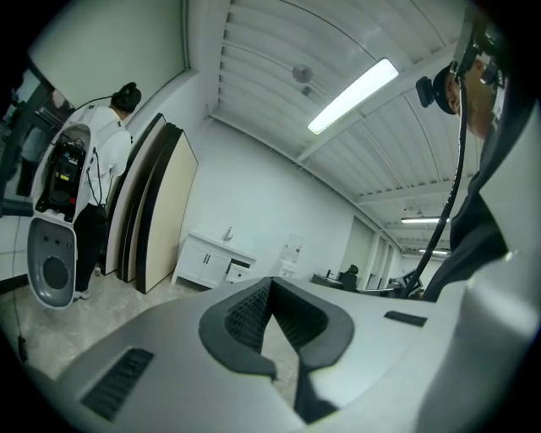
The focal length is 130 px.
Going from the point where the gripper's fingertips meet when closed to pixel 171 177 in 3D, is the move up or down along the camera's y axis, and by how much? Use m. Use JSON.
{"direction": "up", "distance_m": 0.491}

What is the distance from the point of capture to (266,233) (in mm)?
2361

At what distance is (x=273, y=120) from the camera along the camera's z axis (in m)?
1.940

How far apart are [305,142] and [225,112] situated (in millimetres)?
1645

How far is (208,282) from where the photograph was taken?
152.8 centimetres

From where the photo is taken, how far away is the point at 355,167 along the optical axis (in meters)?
2.183

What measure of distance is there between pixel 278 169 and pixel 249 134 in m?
0.884

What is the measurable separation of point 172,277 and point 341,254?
3613 mm

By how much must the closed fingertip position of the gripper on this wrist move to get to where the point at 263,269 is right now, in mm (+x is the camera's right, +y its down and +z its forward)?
(-160, 957, 2185)

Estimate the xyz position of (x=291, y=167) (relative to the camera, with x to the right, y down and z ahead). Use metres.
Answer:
(0.422, -1.040, 2.625)

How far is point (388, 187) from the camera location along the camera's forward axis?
7.030ft

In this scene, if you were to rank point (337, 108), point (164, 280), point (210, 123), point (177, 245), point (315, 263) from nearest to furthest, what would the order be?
point (337, 108) → point (164, 280) → point (177, 245) → point (210, 123) → point (315, 263)

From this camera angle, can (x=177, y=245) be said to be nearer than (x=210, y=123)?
Yes

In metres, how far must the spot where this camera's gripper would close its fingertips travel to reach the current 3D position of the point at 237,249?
1.681

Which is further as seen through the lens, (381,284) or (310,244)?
(381,284)

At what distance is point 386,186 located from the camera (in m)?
2.157

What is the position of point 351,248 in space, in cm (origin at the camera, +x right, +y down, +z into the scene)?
(228.1, 93.6, 326.9)

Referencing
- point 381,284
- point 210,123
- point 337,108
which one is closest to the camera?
point 337,108

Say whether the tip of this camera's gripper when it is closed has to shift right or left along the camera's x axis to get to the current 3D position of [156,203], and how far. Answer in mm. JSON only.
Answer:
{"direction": "left", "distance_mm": 1170}

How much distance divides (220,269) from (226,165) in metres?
1.746

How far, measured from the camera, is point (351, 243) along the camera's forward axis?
10.741ft

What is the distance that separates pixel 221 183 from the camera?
213.4 centimetres

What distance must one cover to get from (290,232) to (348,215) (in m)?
1.862

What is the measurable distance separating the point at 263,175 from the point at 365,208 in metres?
2.962

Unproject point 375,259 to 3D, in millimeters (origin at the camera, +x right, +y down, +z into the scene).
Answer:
(3823, 1603, 3808)

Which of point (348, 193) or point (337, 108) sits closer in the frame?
point (337, 108)

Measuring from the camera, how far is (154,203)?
101.7 centimetres
